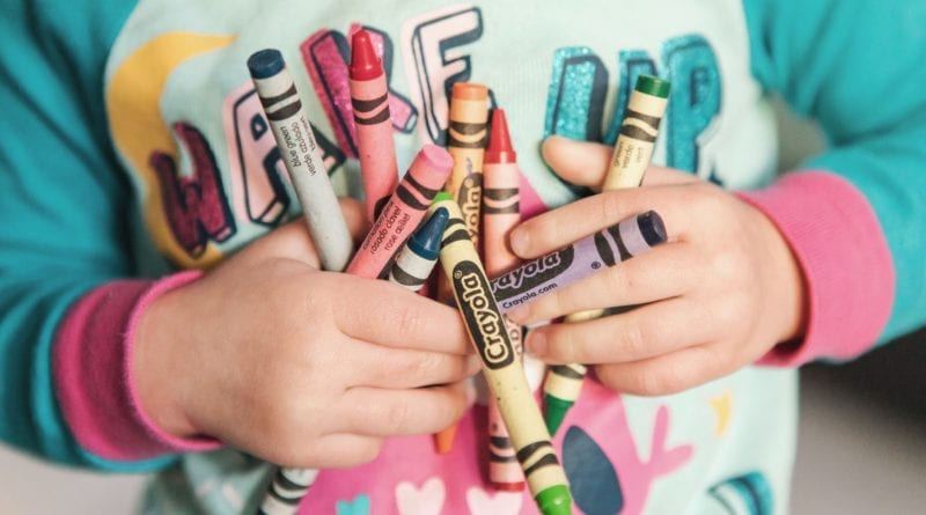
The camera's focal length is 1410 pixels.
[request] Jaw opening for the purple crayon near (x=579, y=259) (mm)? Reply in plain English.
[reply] From the image, the width of the purple crayon near (x=579, y=259) is estimated at 8 millimetres.
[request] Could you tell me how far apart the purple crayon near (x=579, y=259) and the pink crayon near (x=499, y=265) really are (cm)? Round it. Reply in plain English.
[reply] Straight-line distance, the purple crayon near (x=579, y=259) to the pink crayon near (x=499, y=265): 3 centimetres.
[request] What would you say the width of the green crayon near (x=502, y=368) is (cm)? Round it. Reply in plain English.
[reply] Side to side, the width of the green crayon near (x=502, y=368) is about 1 centimetre.
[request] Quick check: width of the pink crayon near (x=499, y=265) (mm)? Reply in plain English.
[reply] The real-world width of the pink crayon near (x=499, y=265) is close to 7 millimetres.
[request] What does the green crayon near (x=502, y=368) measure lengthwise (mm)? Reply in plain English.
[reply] Lengthwise, the green crayon near (x=502, y=368) comes in at around 79 millimetres.
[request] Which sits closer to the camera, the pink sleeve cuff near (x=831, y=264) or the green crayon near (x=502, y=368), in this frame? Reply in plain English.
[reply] Of the pink sleeve cuff near (x=831, y=264) and the green crayon near (x=502, y=368), the camera is closer to the green crayon.
